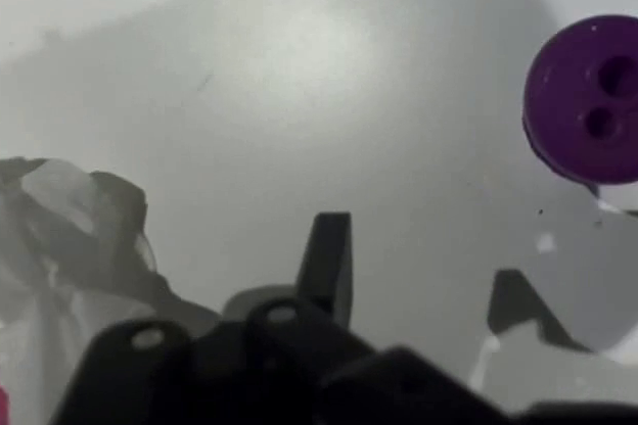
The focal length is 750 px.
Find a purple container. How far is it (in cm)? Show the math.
Location: (611, 89)
Opposite edges: (612, 15), (612, 184)
Size in the image = 184 - 15 = 169 px
Actual size ≈ 4.3 cm
Depth = focal length * actual size / size in the image = 750 * 4.3 / 169 = 19.1 cm
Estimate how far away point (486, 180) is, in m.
0.255
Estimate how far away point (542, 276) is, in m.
0.251
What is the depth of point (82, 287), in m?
0.229
